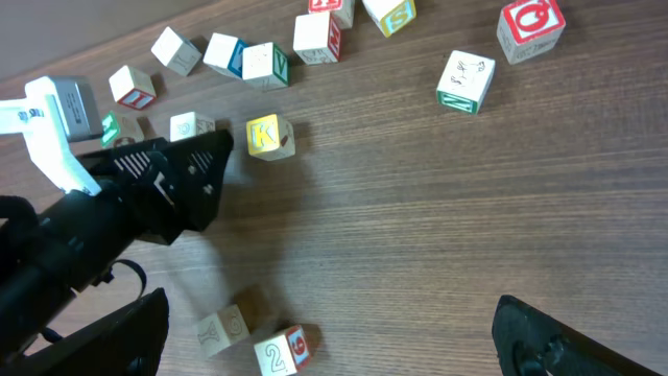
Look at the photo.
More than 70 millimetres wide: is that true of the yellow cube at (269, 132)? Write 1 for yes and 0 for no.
0
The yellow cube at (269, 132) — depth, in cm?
About 27.9 centimetres
